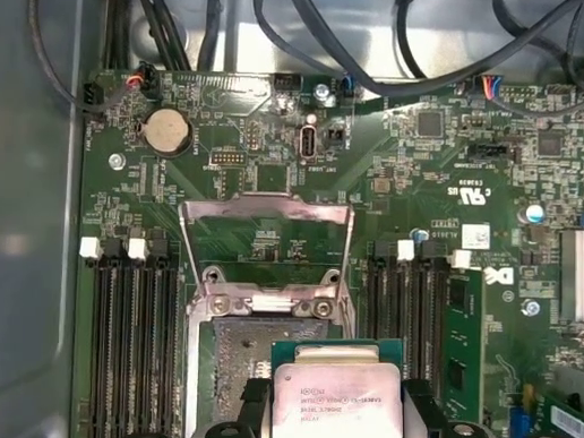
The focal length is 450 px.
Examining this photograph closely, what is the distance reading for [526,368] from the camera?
0.203 metres

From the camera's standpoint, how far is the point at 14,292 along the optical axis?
0.554 feet

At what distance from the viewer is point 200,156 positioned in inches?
8.32

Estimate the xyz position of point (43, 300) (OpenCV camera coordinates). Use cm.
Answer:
(-10.3, 3.4, 18.8)

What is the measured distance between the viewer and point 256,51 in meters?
0.228

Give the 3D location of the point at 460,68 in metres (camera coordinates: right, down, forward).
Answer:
(0.086, -0.077, 0.225)

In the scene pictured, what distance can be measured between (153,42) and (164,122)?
52mm

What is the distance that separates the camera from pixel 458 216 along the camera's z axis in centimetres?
20.8

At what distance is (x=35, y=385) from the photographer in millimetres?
183

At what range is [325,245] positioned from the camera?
208 millimetres

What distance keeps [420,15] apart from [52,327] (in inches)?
8.99

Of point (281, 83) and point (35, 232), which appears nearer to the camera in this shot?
point (35, 232)

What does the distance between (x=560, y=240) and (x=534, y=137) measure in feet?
0.165

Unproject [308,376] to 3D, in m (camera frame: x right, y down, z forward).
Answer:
(0.006, 0.053, 0.150)

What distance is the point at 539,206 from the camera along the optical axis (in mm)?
200

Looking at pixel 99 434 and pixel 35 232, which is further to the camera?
pixel 99 434

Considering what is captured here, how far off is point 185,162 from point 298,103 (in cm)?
6.0

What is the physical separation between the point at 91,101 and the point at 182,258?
0.082 m

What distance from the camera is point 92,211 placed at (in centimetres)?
21.1

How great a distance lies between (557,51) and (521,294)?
11.6 centimetres
